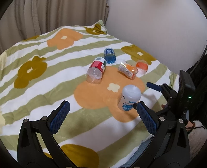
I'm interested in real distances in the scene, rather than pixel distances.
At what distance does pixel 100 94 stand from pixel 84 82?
0.08 meters

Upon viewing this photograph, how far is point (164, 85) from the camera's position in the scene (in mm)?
201

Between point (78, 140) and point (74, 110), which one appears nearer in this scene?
point (78, 140)

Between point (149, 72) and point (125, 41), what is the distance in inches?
14.82

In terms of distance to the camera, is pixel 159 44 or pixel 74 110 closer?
pixel 74 110

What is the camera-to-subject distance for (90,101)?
0.25 metres

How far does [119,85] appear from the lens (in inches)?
12.18

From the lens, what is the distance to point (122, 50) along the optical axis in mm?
516

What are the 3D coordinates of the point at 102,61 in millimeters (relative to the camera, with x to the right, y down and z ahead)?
(1, -80, 334)

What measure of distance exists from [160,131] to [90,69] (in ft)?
0.93

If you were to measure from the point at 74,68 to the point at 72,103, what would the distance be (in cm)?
17.3

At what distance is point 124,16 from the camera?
66.6cm

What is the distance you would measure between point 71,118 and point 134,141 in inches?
7.54

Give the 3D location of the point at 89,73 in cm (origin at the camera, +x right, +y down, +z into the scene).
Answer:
(-4.9, -2.2, 30.1)

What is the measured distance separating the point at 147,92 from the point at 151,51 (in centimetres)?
56.4

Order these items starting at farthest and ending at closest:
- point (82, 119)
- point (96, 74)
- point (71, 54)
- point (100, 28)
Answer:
point (100, 28) → point (71, 54) → point (96, 74) → point (82, 119)

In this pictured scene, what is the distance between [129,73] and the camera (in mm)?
320

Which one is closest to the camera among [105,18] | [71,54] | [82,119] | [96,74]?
[82,119]

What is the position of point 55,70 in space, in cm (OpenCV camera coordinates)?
(-21.2, -4.2, 31.8)

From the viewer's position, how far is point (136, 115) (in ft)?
0.72

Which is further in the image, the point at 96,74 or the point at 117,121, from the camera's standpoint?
the point at 96,74

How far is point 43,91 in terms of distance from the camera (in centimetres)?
24.2

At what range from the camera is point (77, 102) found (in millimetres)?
238
